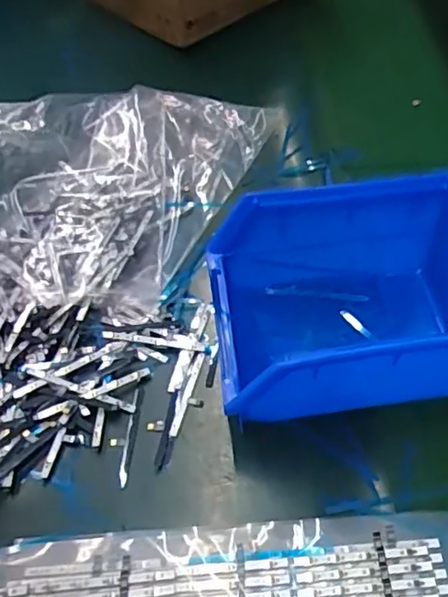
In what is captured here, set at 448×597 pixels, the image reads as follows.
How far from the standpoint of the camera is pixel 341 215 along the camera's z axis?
0.314 meters

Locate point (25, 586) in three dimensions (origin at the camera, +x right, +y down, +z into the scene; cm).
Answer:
(-8.5, 12.5, 25.7)

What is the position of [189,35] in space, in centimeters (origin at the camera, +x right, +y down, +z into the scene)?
(-3.0, -23.3, 52.6)

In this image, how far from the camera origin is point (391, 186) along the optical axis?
30.4 cm

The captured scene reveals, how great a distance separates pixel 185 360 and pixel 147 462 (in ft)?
0.204

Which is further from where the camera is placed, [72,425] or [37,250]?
[37,250]

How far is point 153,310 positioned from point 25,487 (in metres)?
0.117

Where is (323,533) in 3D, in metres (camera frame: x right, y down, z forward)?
(0.045, 0.107, 0.259)

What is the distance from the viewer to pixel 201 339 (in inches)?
13.27

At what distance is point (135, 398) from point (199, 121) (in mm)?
238

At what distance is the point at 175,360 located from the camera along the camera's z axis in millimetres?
331

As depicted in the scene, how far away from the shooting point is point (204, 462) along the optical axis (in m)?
0.292

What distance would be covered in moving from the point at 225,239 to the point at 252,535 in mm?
154

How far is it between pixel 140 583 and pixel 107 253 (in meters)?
0.189

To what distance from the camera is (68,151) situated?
1.441ft

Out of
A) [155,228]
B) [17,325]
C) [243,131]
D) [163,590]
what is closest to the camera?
[163,590]

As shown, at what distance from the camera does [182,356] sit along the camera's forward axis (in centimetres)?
33.0

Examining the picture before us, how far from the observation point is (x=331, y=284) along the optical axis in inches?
13.62

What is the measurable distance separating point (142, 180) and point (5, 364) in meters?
0.151

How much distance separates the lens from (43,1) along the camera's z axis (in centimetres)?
67.5

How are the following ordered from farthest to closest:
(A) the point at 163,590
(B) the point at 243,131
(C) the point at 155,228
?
(B) the point at 243,131 > (C) the point at 155,228 > (A) the point at 163,590

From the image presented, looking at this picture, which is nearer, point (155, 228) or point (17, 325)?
point (17, 325)

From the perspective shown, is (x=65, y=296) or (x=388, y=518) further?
(x=65, y=296)
